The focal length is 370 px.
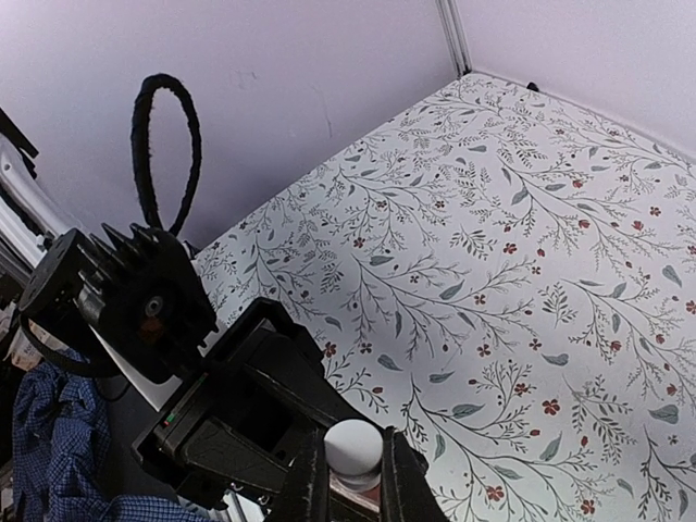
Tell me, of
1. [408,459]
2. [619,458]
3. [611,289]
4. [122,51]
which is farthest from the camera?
[122,51]

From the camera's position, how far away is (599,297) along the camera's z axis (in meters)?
0.338

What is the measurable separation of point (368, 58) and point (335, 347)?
0.566m

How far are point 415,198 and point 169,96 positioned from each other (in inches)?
17.59

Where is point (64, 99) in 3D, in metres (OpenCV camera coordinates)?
(-0.467, -0.262, 0.444)

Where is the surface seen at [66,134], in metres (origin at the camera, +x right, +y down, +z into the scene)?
(-0.478, -0.211, 0.476)

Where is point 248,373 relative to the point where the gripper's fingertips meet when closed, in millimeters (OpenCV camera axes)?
(-42, -6, 48)

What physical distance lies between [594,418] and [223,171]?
2.262 feet

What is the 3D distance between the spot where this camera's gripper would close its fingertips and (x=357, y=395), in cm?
30.4

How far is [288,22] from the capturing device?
561 millimetres

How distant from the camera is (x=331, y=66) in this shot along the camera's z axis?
0.651 meters

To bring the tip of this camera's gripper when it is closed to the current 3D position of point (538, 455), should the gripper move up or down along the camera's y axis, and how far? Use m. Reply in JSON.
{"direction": "down", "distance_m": 0.125}

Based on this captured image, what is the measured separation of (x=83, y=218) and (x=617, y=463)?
33.47 inches

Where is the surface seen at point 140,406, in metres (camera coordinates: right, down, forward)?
(-0.320, 0.226, 0.477)

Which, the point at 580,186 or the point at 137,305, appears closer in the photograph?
the point at 137,305

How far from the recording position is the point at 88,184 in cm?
54.2

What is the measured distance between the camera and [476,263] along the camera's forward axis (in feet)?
1.406

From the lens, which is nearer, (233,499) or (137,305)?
(137,305)

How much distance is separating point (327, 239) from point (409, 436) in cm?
31.1

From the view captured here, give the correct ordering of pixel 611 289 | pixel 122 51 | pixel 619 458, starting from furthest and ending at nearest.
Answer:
pixel 122 51, pixel 611 289, pixel 619 458

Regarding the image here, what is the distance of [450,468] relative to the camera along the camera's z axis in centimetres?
29.9

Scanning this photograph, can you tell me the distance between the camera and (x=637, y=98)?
1.398 feet

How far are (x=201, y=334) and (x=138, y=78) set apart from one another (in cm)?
57.7

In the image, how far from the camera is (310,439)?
0.280ft

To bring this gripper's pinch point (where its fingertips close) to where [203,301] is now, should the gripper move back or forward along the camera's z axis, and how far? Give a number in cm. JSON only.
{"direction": "forward", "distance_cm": 2.6}

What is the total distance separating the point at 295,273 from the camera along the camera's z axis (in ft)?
1.744
